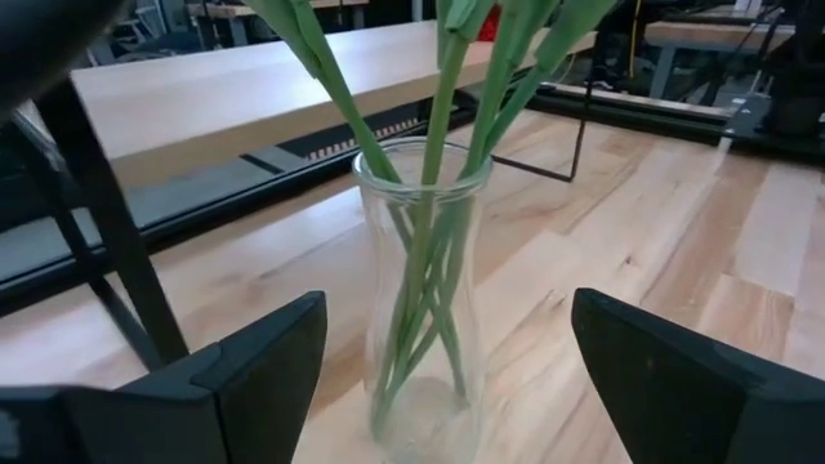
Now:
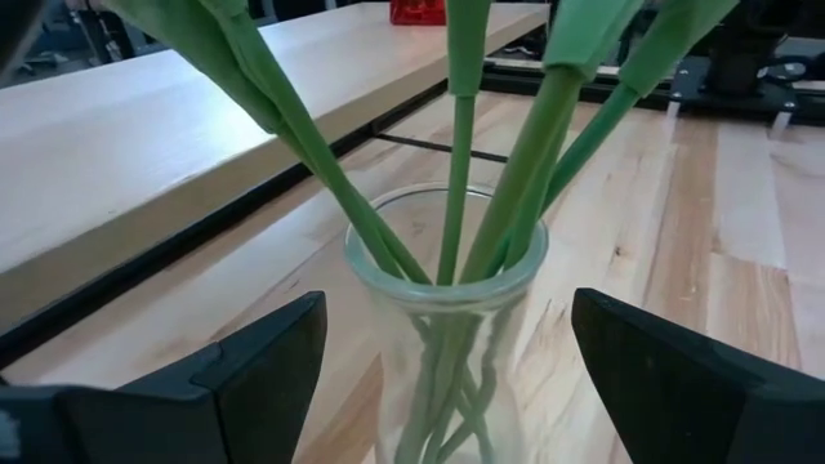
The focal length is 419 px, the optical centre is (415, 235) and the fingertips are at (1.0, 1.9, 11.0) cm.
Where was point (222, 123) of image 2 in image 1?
[291, 90]
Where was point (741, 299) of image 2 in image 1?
[738, 315]
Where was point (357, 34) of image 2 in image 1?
[423, 42]
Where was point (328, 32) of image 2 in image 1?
[397, 40]
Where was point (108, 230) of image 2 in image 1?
[185, 149]
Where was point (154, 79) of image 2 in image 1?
[241, 62]
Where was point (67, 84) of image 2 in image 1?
[175, 62]
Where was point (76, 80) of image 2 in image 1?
[181, 61]
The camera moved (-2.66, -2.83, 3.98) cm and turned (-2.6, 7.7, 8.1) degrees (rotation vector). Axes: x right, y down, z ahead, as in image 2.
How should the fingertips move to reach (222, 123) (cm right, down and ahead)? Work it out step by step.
Match in image 1: (291, 90)
Lens distortion: small
With the camera's turn undone = (291, 90) rotated by (2.6, -7.7, -8.1) degrees = (202, 84)
Shift in y = 84 - 123 = -39 px
Pixels from centre = 84 - 235 = -151 px
Depth = (focal length · move down - pixels from centre · move ahead) / shift = (419 · (-2.83) - (-151) · 3.98) / (-39) = (-1185.77 - (-600.98)) / (-39) = -584.79 / (-39) = 15.0 cm
Right of the camera = (x - centre x) · depth / focal length = (222 - 415) · 15.0 / 419 = -6.9 cm
Down from the camera = (y - centre y) · depth / focal length = (123 - 235) · 15.0 / 419 = -4.0 cm
From the fingertips = (right, down, depth) - fingertips = (-6.9, -4.0, 15.0) - (1.0, 1.9, 11.0) = (-7.9, -5.9, 4.0) cm
Would closing now pinch that exact spot? no
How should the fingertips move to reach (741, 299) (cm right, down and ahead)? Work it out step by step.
Match in image 1: (738, 315)
Lens distortion: small
With the camera's turn undone = (738, 315) rotated by (2.6, -7.7, -8.1) degrees = (661, 251)
Shift in x = 661 - 741 = -80 px
Pixels from centre = 661 - 415 = 246 px
Depth = (focal length · move right - pixels from centre · move ahead) / shift = (419 · (-2.66) - 246 · 3.98) / (-80) = (-1114.54 - 979.08) / (-80) = -2093.62 / (-80) = 26.2 cm
Right of the camera ≈ 20.8 cm
Down from the camera ≈ 4.0 cm
From the fingertips = (right, down, depth) - fingertips = (20.8, 4.0, 26.2) - (1.0, 1.9, 11.0) = (19.8, 2.1, 15.2) cm
Would closing now pinch that exact spot? no
